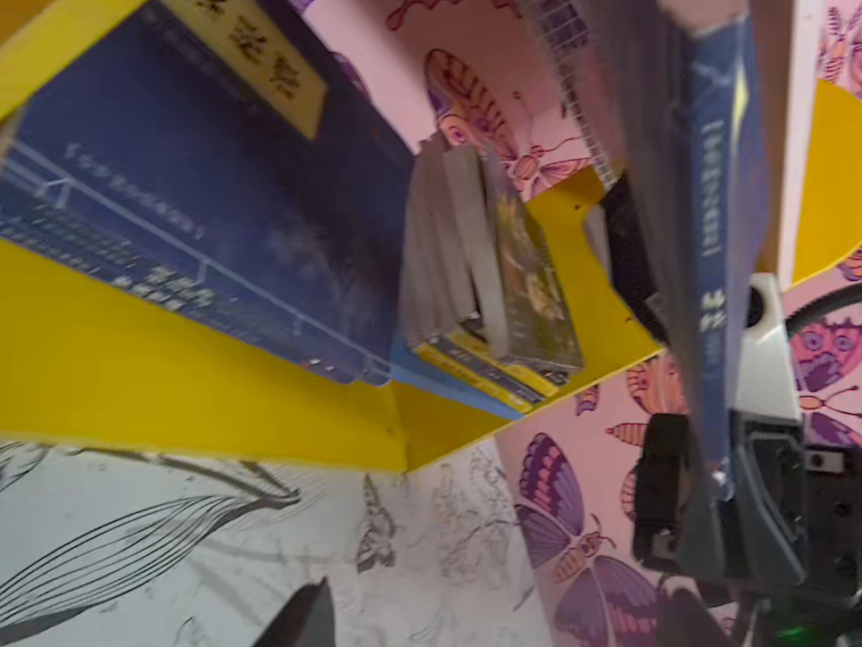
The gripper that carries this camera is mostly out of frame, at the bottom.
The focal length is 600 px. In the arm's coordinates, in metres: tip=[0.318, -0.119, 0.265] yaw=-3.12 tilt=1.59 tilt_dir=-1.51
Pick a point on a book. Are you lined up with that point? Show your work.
Book: pixel (203, 167)
Where the gripper would land if lowered vertically: below the picture
Gap right in the picture ~ -0.080 m
Gap up in the picture ~ 0.148 m
Picture right, in the arm's axes = (cos(yaw), sin(yaw)) = (cos(-3.12), sin(-3.12)) = (-1.000, -0.022)
Picture up, in the arm's axes = (-sin(yaw), cos(yaw)) = (0.022, -1.000)
Move = gap right * picture right + gap up * picture up = -0.080 * (-1.000, -0.022) + 0.148 * (0.022, -1.000) = (0.083, -0.146) m
Goal = tip + move = (0.318, -0.119) + (0.083, -0.146) = (0.401, -0.265) m
Distance to move = sqrt(0.083**2 + (-0.146)**2) = 0.168 m
Lined up (within 0.02 m)? 0.168 >= 0.02, so no
